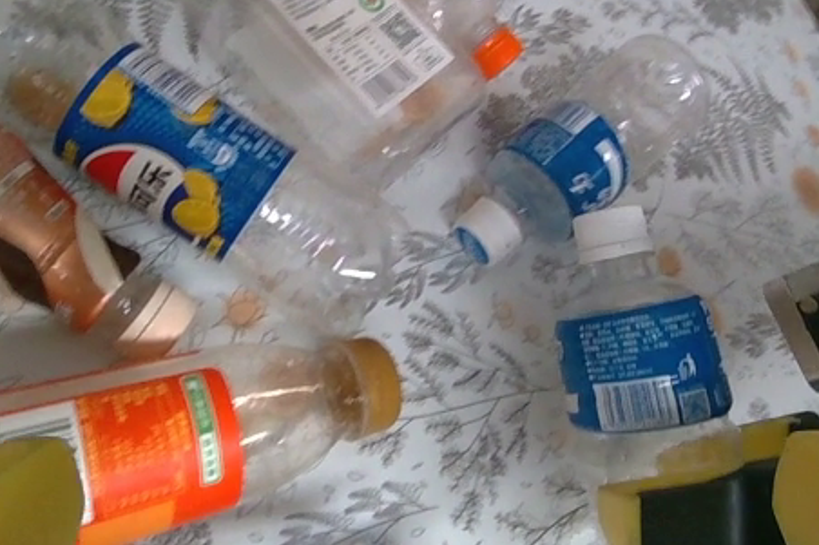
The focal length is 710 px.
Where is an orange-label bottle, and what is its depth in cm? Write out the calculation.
Pixel: (158, 451)
Endpoints: (96, 391), (130, 543)
Apparent size = sqrt((130 - 96)**2 + (543 - 391)**2) = 156 px
Actual size ~ 4.9 cm
Distance from the camera = focal length * actual size / apparent size = 710 * 4.9 / 156 = 22.3 cm
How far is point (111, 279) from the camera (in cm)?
25.6
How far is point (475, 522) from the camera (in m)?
0.319
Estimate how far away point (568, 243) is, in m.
0.403
